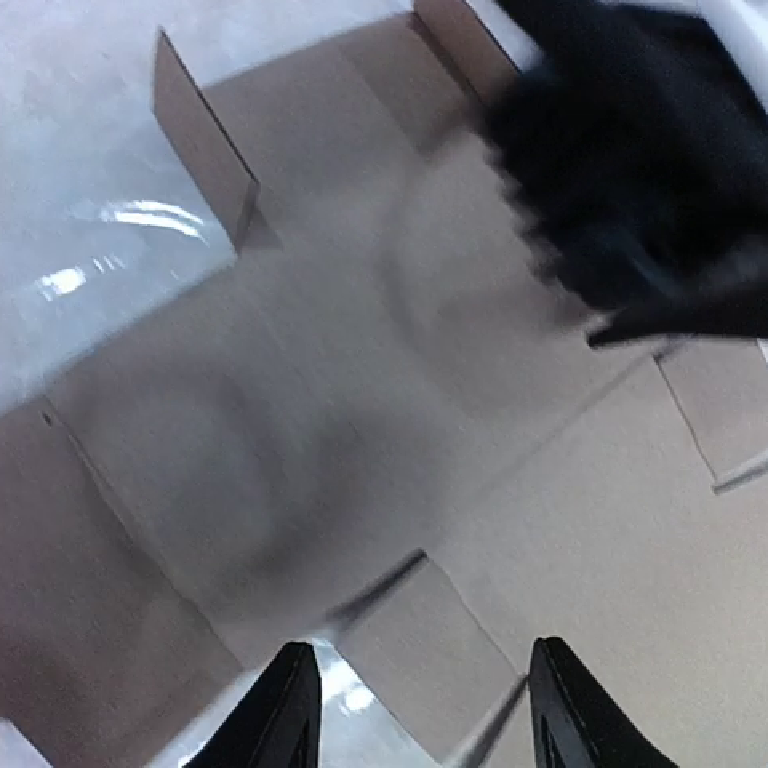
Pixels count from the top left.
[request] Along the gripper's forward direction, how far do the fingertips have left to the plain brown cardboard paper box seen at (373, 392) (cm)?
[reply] About 8.7 cm, forward only.
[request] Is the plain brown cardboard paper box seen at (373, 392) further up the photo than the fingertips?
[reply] Yes.
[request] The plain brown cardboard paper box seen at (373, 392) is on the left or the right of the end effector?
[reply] For the plain brown cardboard paper box seen at (373, 392), it's left.
